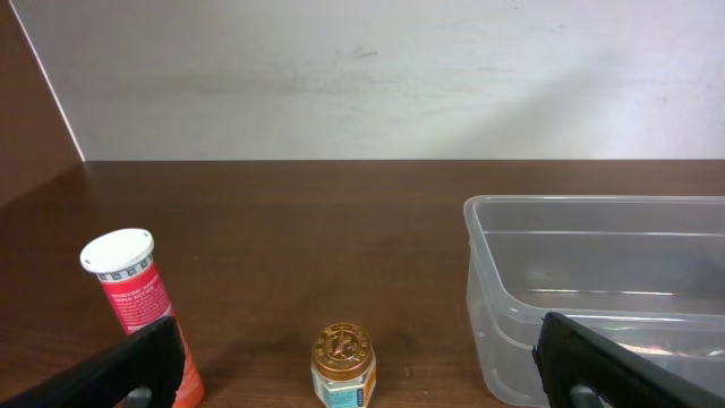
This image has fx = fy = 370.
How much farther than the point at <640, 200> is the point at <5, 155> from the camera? Taking the point at <640, 200> as the reference, the point at <5, 155> is farther away by 27.1 cm.
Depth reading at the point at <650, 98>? Along the camera's viewing axis, the point at <650, 98> is 56.3 cm out.
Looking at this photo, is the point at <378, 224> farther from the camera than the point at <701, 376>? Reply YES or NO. YES
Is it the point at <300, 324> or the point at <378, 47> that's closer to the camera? Between the point at <378, 47> and the point at <300, 324>, the nearer to the camera turns out to be the point at <300, 324>.
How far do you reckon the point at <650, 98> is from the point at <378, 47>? The direct distance between the point at <650, 98> and the point at <378, 47> works out to 42.8 cm.
